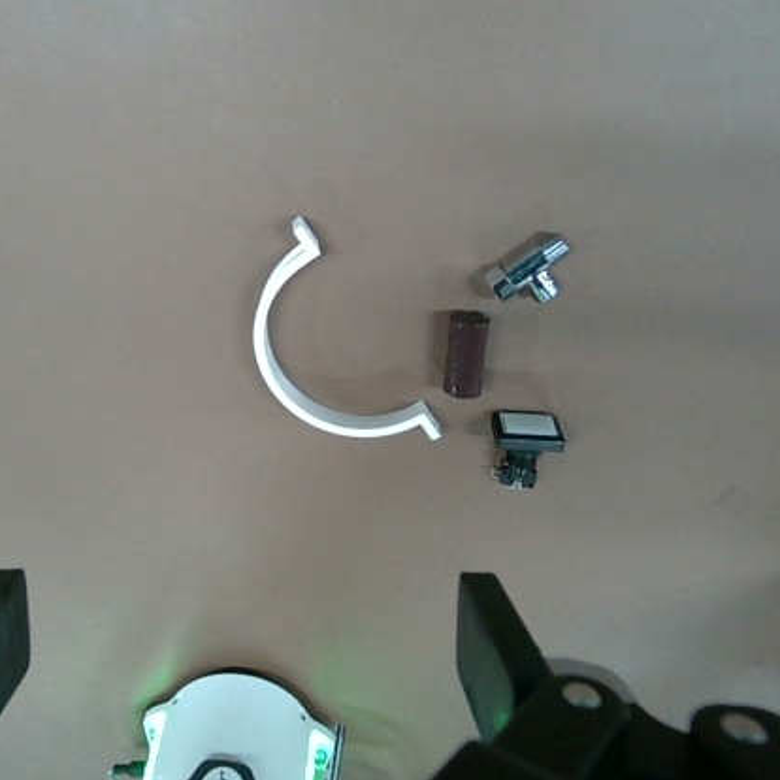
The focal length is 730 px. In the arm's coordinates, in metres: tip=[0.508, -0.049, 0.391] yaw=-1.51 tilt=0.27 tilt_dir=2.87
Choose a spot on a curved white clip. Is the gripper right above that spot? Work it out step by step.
Curved white clip: at (334, 422)
Going straight down, the gripper lands at: (320, 247)
Offset right in the picture ≈ 0.012 m
Offset up in the picture ≈ -0.140 m
Picture right, in the arm's axes = (cos(yaw), sin(yaw)) = (cos(-1.51), sin(-1.51)) = (0.061, -0.998)
Picture up, in the arm's axes = (-sin(yaw), cos(yaw)) = (0.998, 0.061)
Move = offset right × picture right + offset up × picture up = 0.012 × (0.061, -0.998) + (-0.140) × (0.998, 0.061) = (-0.139, -0.021) m
Goal = tip + move = (0.508, -0.049) + (-0.139, -0.021) = (0.369, -0.070) m
Distance to move = √((-0.139)² + (-0.021)²) = 0.141 m
Lined up (within 0.02 m)? 0.141 ≥ 0.02, so no
